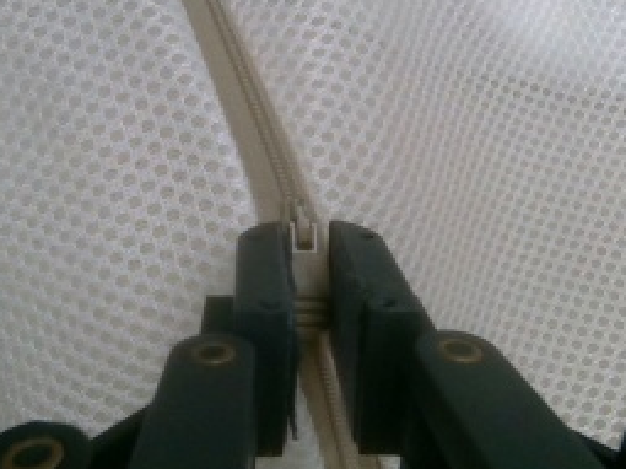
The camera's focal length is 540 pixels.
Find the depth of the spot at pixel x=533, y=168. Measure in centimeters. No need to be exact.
17

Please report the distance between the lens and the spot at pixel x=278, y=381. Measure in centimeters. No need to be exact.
7

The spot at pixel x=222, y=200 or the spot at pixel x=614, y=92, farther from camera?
spot at pixel x=614, y=92

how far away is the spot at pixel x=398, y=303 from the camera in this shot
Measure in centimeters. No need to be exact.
8

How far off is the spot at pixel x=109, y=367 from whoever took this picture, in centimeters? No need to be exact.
9

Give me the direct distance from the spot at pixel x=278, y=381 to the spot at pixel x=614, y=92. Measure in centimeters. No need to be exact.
15

